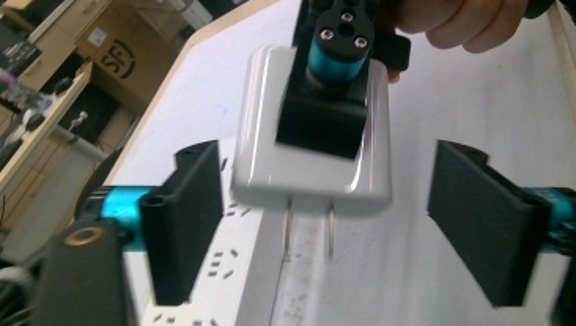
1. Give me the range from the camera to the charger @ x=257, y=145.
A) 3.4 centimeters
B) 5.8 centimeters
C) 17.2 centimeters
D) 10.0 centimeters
D) 10.0 centimeters
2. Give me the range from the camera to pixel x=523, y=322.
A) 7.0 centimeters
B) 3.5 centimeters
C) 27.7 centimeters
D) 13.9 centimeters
D) 13.9 centimeters
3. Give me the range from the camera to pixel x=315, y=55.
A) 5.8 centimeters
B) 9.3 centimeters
B) 9.3 centimeters
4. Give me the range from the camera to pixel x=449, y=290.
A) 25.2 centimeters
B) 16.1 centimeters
B) 16.1 centimeters
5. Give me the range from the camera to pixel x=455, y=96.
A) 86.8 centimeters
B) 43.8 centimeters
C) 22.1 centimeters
C) 22.1 centimeters
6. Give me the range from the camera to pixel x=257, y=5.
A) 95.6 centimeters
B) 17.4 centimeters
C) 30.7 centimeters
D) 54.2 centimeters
D) 54.2 centimeters
